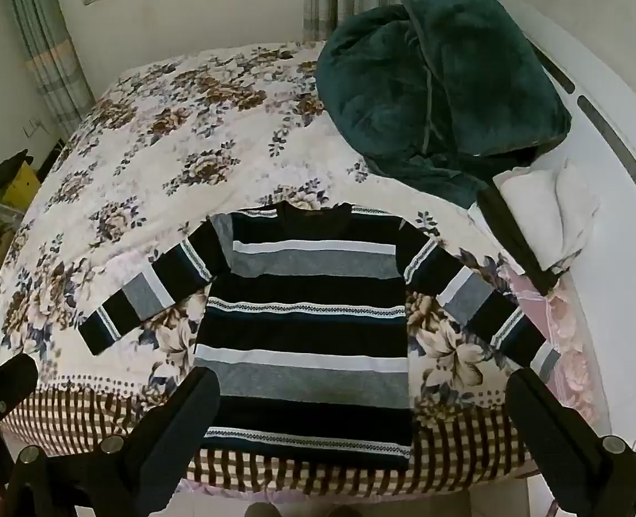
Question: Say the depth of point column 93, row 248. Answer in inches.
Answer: 32.2 inches

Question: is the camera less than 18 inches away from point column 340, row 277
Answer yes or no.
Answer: no

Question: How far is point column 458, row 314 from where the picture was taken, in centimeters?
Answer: 67.7 centimeters

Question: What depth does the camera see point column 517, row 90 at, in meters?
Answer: 0.769 meters

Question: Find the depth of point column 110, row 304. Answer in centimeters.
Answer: 71.7 centimeters

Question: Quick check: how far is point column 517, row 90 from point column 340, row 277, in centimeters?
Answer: 72.4 centimeters

